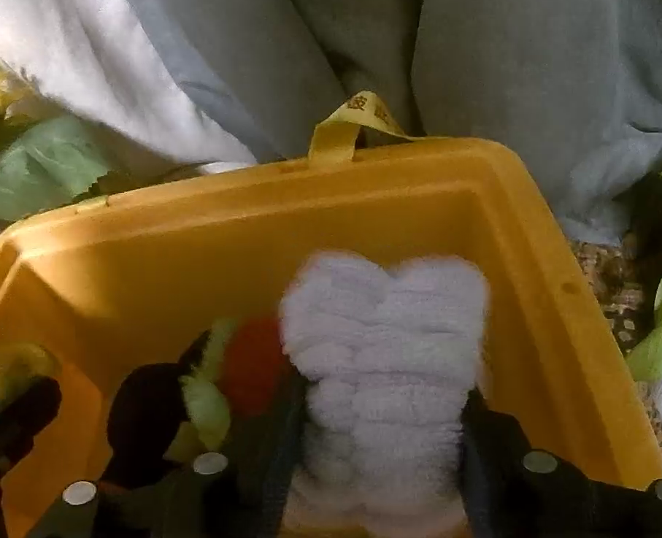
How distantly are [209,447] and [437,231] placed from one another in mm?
145

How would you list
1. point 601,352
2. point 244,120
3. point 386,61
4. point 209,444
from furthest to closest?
1. point 244,120
2. point 386,61
3. point 209,444
4. point 601,352

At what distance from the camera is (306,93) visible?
256 millimetres

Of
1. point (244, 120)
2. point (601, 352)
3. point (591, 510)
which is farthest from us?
point (244, 120)

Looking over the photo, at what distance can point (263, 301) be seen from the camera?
24.9 centimetres

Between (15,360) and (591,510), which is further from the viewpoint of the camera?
(15,360)

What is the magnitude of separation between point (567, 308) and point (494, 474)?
0.245 feet

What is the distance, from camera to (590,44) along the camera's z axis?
0.585ft

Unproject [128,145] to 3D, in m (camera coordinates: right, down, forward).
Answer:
(-0.153, -0.090, 0.302)

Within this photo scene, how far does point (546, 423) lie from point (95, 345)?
280mm

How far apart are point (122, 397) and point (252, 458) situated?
17.1 cm

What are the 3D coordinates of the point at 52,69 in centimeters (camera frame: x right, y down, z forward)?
(-20.4, -13.9, 25.5)

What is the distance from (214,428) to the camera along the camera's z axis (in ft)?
0.56

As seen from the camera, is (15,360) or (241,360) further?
(241,360)

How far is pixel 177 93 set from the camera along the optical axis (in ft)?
1.13

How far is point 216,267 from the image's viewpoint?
233 mm

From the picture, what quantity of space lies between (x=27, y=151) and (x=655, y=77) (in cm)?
43.7

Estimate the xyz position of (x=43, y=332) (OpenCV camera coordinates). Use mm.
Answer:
(-180, 40, 236)

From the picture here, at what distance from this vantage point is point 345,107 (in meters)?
0.19

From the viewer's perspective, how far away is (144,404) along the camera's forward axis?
0.690ft

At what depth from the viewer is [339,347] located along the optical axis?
11.2 centimetres

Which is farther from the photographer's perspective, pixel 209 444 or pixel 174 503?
pixel 209 444
